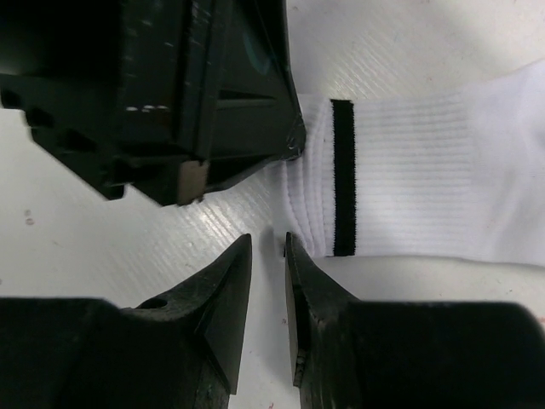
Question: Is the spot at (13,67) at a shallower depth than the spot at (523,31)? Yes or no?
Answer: Yes.

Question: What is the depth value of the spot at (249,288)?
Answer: 0.153 m.

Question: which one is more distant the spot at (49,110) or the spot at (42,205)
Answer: The more distant is the spot at (42,205).

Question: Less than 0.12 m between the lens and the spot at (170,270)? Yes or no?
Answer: No.

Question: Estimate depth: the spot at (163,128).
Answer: About 0.060 m from the camera.

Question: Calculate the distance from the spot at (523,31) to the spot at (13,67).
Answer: They're about 0.190 m apart.

